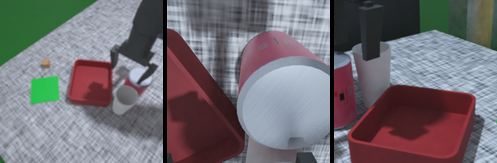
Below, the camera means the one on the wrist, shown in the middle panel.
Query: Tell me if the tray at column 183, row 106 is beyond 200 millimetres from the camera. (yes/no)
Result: yes
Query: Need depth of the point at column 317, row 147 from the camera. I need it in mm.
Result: about 276 millimetres
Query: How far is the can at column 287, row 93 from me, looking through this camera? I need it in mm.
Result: about 110 millimetres
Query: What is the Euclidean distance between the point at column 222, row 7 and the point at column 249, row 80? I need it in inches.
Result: about 4.6 inches
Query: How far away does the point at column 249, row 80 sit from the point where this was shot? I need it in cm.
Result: about 11.0 centimetres
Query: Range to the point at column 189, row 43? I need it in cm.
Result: about 20.7 centimetres
